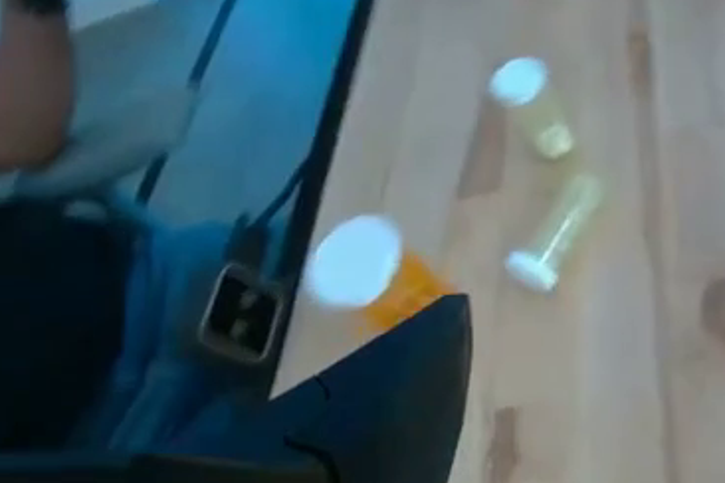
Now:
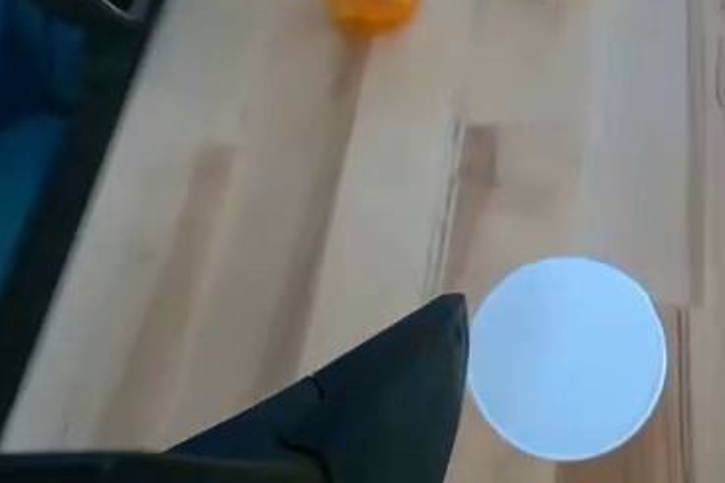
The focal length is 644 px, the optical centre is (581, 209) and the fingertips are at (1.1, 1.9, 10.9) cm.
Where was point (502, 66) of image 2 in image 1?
[515, 354]
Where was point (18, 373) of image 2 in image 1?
out of view
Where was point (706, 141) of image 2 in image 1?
[674, 400]
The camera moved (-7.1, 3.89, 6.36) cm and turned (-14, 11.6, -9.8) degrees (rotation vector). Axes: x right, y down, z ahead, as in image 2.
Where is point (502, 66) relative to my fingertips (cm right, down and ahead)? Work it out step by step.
In image 1: (515, 354)
Lens distortion: small
Corrected for the turn = (515, 354) rotated by (14, -11.6, 9.8) degrees = (371, 172)
Shift in x = 371 - 502 = -131 px
Pixels from centre = 371 - 581 = -210 px
Depth = (focal length × move right - pixels from centre × move ahead) / shift = (644 × (-7.1) - (-210) × 6.36) / (-131) = (-4572.4 - (-1335.6)) / (-131) = -3236.8 / (-131) = 24.7 cm
Right of the camera = (x - centre x) × depth / focal length = (502 - 581) × 24.7 / 644 = -3.0 cm
Down from the camera = (y - centre y) × depth / focal length = (66 - 209) × 24.7 / 644 = -5.5 cm
Offset = (right, down, depth) - fingertips = (-3.0, -5.5, 24.7) - (1.1, 1.9, 10.9) = (-4.1, -7.4, 13.8) cm
Would closing now pinch that exact spot? no
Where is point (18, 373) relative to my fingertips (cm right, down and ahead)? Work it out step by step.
In image 1: out of view, so can't triangulate
Depth ≈ 21.8 cm
Right of the camera ≈ -19.4 cm
Down from the camera ≈ 5.6 cm
Offset = (right, down, depth) - fingertips = (-19.4, 5.6, 21.8) - (1.1, 1.9, 10.9) = (-20.5, 3.7, 10.9) cm
Would closing now pinch that exact spot? no
